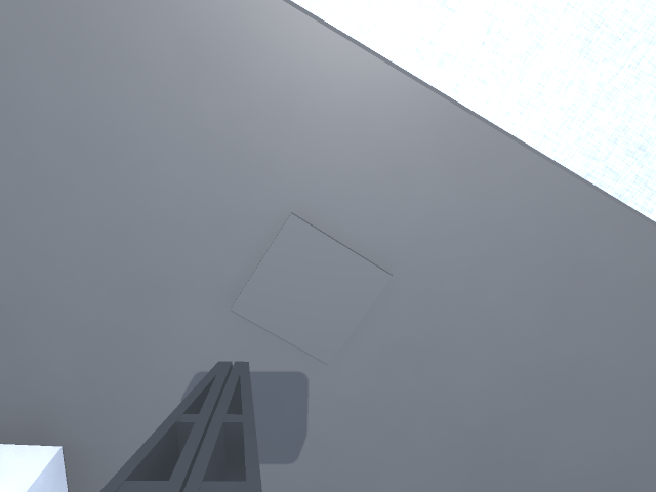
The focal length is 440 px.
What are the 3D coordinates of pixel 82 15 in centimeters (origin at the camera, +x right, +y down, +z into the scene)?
(-10.1, -9.5, 18.1)

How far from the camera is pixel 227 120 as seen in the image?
0.194 m

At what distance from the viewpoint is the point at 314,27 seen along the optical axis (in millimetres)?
184

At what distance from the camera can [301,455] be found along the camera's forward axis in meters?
0.246

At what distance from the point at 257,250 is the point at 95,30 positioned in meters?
0.115

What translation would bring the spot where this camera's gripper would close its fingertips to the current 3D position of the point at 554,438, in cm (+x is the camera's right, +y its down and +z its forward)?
(15.1, 7.0, 12.7)

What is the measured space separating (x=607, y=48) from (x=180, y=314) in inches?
41.88

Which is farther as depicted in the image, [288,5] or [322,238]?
[322,238]

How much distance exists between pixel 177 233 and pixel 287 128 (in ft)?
0.235

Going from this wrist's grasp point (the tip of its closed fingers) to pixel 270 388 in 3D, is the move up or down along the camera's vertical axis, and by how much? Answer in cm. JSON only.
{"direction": "down", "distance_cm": 3.9}

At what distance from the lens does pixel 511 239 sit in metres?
0.211

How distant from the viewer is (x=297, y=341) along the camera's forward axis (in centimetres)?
22.3

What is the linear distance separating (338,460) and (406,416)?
4.7 cm

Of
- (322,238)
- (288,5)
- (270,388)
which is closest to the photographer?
(288,5)

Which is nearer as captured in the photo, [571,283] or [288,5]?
[288,5]

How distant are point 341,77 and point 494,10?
88.5 cm

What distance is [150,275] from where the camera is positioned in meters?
0.214

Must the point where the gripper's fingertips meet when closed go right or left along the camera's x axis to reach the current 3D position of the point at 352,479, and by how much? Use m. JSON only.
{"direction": "right", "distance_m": 0.039}

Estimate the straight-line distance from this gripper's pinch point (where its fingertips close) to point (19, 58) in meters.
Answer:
0.171

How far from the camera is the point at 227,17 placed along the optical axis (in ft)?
0.598

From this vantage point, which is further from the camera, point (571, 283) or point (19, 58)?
point (571, 283)

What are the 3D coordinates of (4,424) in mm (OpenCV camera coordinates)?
(-175, 97, 238)

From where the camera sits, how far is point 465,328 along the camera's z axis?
0.737 feet

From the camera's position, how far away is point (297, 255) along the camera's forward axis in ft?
0.688

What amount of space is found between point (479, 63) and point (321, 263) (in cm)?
88.0

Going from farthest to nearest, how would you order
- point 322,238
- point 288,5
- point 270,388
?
point 270,388, point 322,238, point 288,5

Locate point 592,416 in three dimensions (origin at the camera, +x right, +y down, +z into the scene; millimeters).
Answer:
(145, 94, 241)
